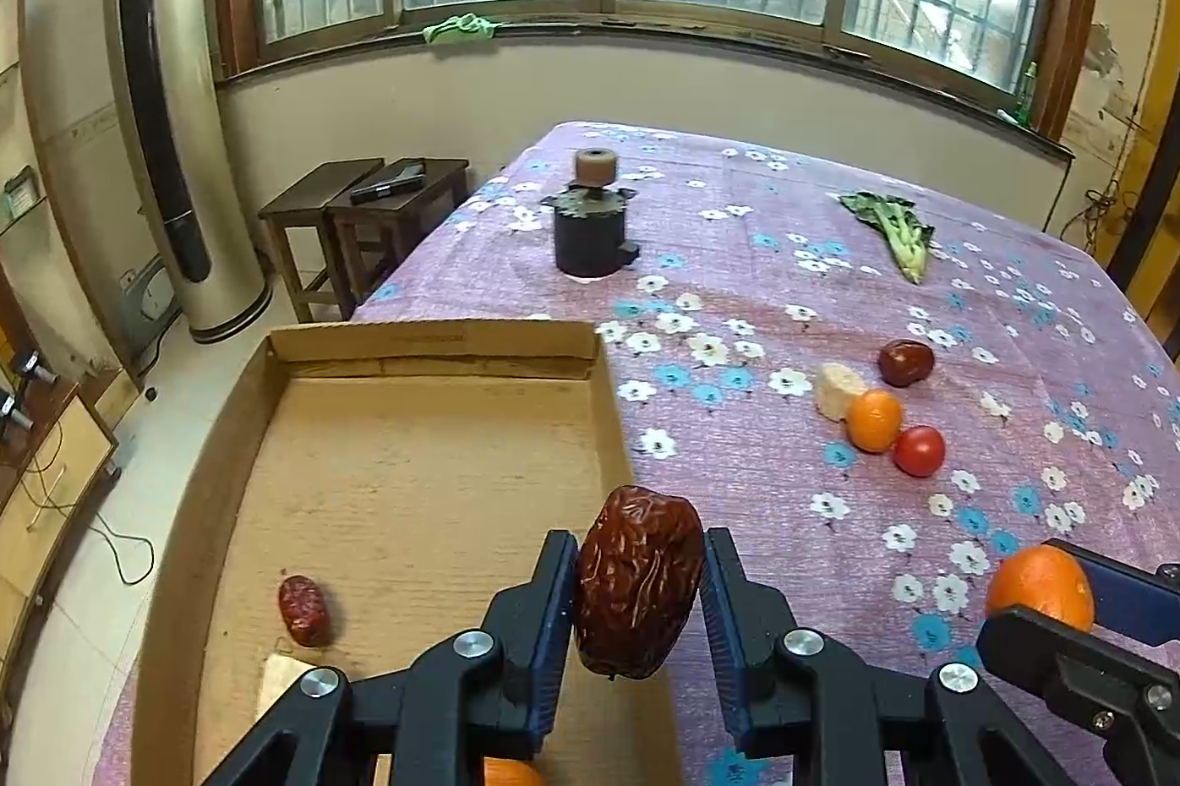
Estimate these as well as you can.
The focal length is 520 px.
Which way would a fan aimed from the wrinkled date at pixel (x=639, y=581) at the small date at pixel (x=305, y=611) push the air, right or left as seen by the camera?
left
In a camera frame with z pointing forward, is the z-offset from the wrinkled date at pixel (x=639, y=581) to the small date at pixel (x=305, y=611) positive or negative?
positive
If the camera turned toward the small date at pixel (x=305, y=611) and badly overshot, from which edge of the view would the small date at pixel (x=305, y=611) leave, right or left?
right
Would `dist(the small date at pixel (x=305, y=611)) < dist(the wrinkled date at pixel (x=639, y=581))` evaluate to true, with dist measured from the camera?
no
